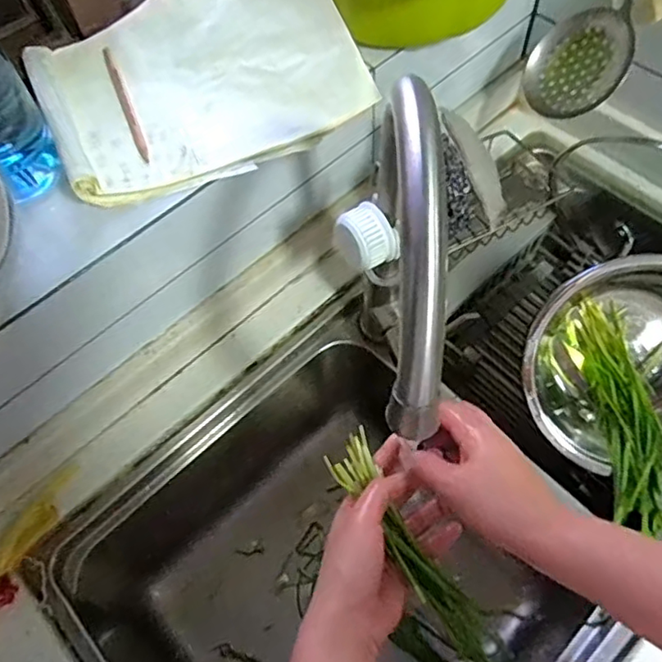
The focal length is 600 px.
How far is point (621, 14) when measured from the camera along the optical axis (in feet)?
1.98

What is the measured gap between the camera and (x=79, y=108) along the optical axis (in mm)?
537

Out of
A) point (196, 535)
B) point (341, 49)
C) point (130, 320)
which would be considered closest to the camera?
point (341, 49)

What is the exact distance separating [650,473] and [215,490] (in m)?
0.48

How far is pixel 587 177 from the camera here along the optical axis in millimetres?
742

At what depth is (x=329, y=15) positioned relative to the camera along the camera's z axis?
511mm

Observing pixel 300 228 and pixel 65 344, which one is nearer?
pixel 65 344

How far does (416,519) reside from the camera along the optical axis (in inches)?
18.42

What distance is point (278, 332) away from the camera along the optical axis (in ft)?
2.15

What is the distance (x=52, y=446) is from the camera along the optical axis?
566 mm

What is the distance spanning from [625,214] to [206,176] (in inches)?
19.81

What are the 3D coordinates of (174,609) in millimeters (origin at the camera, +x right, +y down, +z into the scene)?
(-178, 317, 679)

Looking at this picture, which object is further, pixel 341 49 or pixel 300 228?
pixel 300 228

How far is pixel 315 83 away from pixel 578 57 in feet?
1.01

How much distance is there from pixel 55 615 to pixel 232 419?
0.773 feet

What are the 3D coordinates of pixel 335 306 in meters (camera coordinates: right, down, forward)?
(0.005, -0.027, 0.674)

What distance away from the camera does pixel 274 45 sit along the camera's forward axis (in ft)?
1.74

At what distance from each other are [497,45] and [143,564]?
735 mm

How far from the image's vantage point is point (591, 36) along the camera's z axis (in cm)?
62.6

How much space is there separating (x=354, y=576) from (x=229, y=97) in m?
0.41

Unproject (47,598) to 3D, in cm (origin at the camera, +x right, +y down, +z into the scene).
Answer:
(-25.3, 23.9, 53.3)

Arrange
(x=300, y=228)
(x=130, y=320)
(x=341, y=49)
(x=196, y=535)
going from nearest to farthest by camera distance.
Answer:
(x=341, y=49)
(x=130, y=320)
(x=300, y=228)
(x=196, y=535)
